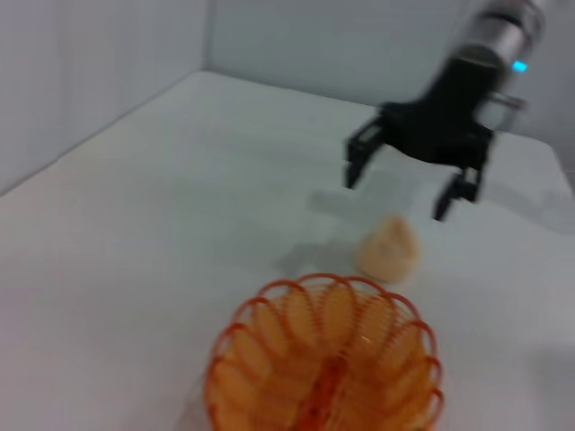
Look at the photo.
What depth would a depth sensor at the camera report for pixel (427,369)?
about 357 mm

What distance is pixel (532,224) from the camera at?
about 640 mm

Give me the depth of pixel (395,52).
about 857 mm

